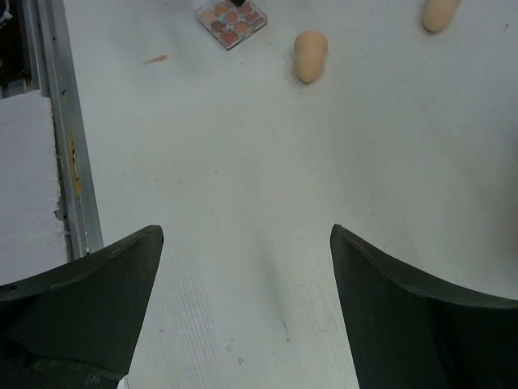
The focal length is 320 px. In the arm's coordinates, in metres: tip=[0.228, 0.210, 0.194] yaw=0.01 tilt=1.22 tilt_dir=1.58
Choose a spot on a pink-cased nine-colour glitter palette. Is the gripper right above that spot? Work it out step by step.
Pink-cased nine-colour glitter palette: pixel (231, 23)
Spot straight below the gripper: (255, 273)
Gap right in the picture ≈ -0.033 m
Gap up in the picture ≈ 0.308 m
Picture right, in the arm's axes = (cos(yaw), sin(yaw)) = (cos(0.01), sin(0.01)) = (1.000, 0.010)
Picture up, in the arm's axes = (-sin(yaw), cos(yaw)) = (-0.010, 1.000)
Move = gap right · picture right + gap up · picture up = -0.033 · (1.000, 0.010) + 0.308 · (-0.010, 1.000) = (-0.036, 0.308) m
Goal = tip + move = (0.228, 0.210) + (-0.036, 0.308) = (0.192, 0.518) m
Distance to move = √((-0.036)² + 0.308²) = 0.310 m
Lined up (within 0.02 m)? 0.310 ≥ 0.02, so no
